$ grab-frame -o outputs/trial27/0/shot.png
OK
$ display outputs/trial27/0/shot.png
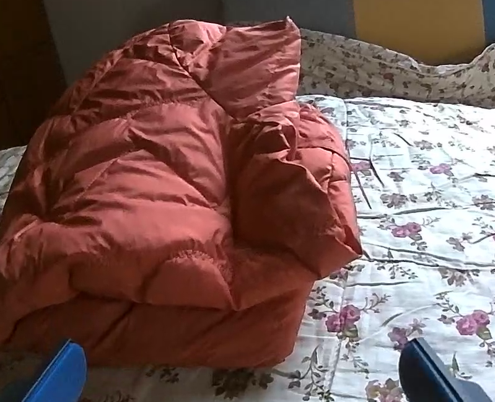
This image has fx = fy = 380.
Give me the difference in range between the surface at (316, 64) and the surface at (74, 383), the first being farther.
around 34.9 in
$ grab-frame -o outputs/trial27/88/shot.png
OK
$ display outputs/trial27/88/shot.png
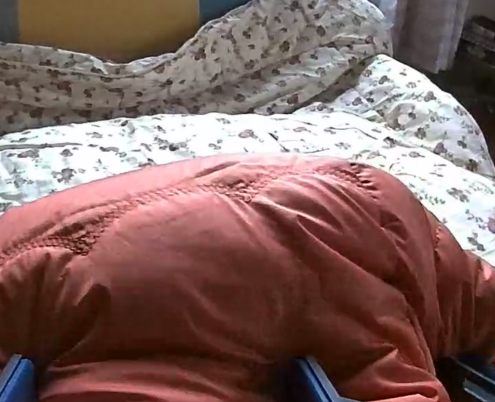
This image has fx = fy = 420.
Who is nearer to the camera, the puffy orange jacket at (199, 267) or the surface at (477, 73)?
the puffy orange jacket at (199, 267)
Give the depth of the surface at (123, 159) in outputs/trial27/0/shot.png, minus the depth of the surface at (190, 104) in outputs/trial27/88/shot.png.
-24.4 in
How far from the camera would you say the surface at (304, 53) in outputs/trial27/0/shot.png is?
around 38.6 in
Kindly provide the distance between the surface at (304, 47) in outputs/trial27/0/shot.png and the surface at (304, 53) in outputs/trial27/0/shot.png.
around 0.7 in
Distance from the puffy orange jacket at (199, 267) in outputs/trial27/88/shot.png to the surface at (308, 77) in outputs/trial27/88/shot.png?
around 34.3 in
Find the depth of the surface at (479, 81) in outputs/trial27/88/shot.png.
around 54.1 in
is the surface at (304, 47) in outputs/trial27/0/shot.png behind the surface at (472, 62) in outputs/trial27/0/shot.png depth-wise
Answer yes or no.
yes
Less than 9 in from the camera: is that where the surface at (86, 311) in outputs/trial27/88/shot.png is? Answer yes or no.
yes
